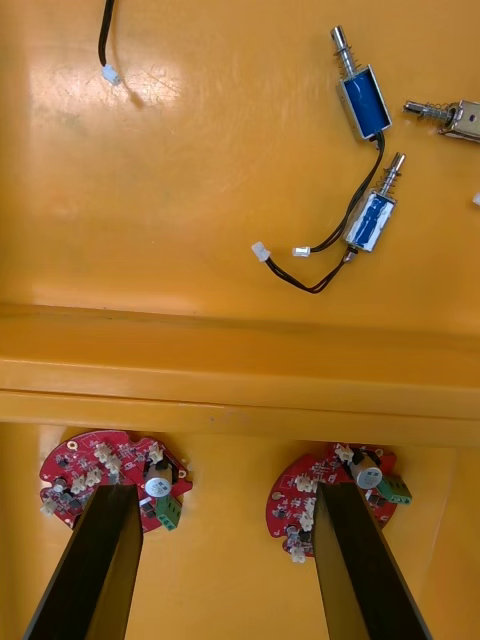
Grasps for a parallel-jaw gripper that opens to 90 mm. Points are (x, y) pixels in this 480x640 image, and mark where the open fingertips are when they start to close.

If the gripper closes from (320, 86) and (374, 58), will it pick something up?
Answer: Yes

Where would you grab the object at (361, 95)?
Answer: [[322, 115], [392, 79]]

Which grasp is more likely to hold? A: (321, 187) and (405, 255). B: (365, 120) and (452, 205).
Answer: A

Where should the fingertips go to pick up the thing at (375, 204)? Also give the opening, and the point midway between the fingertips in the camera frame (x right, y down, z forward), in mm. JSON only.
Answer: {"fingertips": [[334, 193], [387, 255]], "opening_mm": 45, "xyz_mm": [71, -46, 211]}

